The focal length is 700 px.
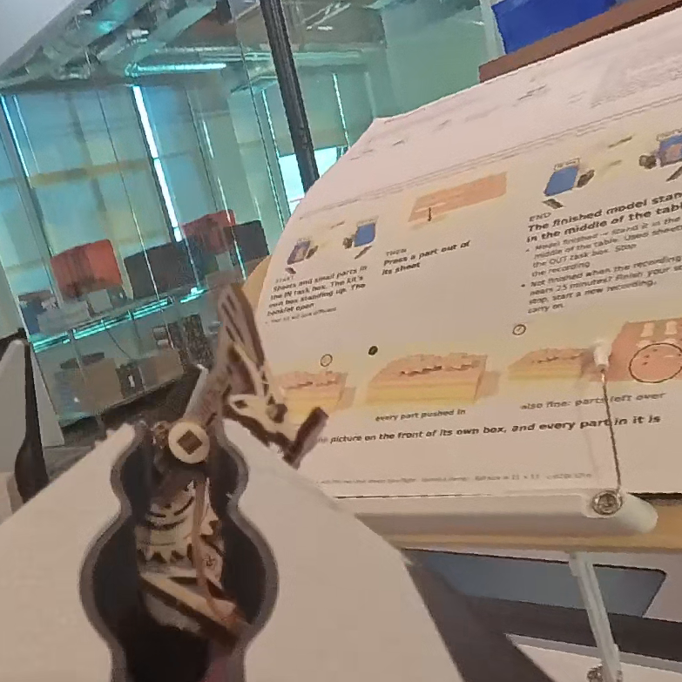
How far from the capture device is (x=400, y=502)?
14.81 inches

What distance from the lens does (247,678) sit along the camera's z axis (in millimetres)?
71

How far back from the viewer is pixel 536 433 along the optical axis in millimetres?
383

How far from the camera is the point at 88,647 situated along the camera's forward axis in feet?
0.233

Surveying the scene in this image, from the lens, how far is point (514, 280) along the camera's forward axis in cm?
44.3

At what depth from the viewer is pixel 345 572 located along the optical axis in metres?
0.091

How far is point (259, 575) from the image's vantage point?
9.4cm

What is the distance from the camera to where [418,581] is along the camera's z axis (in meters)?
0.091

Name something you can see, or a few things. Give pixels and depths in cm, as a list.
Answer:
- small round hub (187, 439): 13.7 cm
- instruction sheet (524, 293): 43.6 cm
